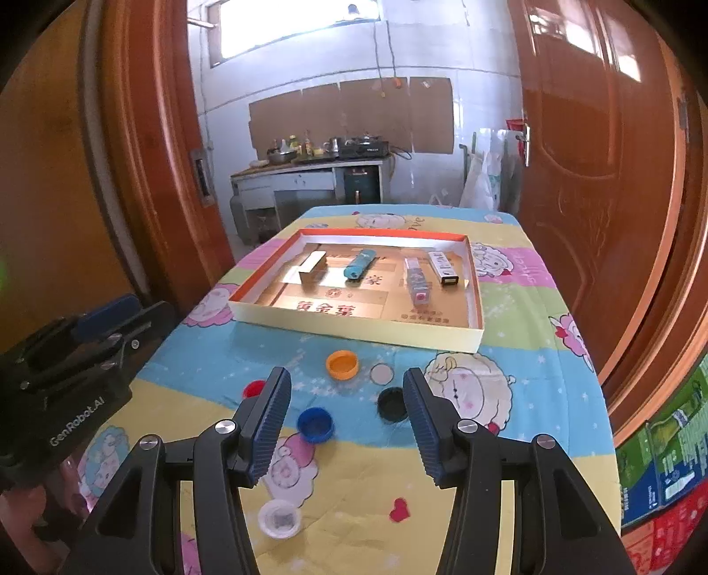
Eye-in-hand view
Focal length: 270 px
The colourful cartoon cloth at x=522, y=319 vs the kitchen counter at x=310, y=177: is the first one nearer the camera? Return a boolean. true
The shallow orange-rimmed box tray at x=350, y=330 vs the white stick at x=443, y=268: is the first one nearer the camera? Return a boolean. true
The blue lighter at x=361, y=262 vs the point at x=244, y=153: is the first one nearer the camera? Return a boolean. true
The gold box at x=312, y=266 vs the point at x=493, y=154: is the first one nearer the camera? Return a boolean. true
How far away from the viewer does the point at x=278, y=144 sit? approx. 213.4 centimeters
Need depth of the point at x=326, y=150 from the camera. approx. 204.1 centimeters
